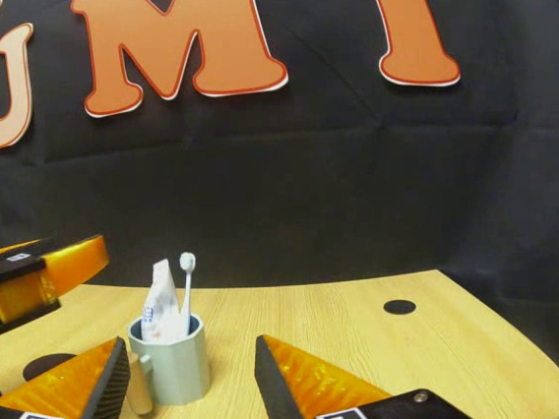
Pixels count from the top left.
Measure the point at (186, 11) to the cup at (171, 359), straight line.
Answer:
About 57.4 centimeters, straight-line.
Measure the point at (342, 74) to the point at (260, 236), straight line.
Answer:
About 35.7 centimeters, straight-line.
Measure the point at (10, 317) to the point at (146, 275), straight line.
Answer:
About 50.9 centimeters, straight-line.
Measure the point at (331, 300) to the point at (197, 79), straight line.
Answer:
About 49.3 centimeters, straight-line.
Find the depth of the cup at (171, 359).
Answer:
25.8 centimeters or so.
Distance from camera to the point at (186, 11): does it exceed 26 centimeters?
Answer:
yes
